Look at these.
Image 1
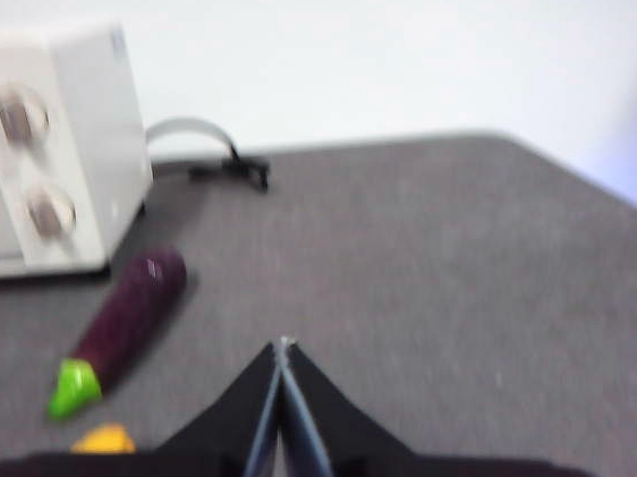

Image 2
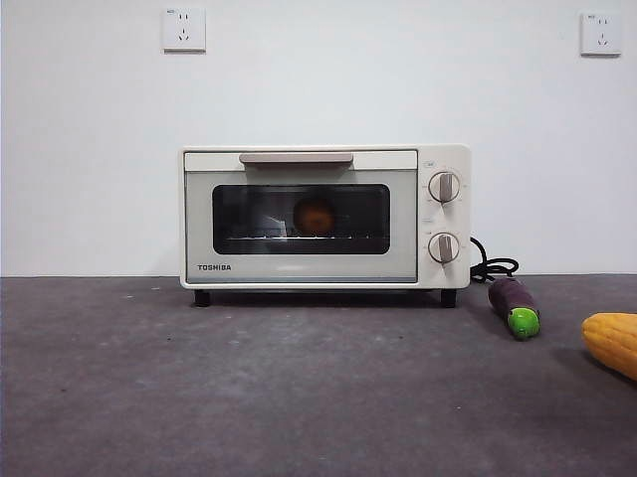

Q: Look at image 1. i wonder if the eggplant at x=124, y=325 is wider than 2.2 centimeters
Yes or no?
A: Yes
